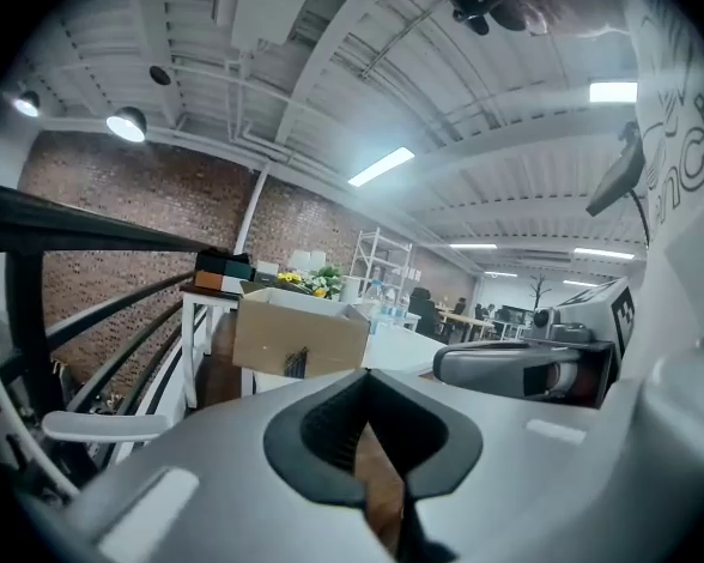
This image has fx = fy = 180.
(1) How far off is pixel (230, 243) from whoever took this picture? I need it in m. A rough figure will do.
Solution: 2.35 m.
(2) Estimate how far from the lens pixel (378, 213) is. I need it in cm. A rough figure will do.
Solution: 360 cm.
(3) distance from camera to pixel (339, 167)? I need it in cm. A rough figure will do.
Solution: 266 cm.
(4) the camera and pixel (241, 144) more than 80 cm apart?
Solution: Yes.
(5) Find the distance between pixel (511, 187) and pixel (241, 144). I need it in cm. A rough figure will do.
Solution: 391 cm.
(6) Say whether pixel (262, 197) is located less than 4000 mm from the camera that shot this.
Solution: Yes.
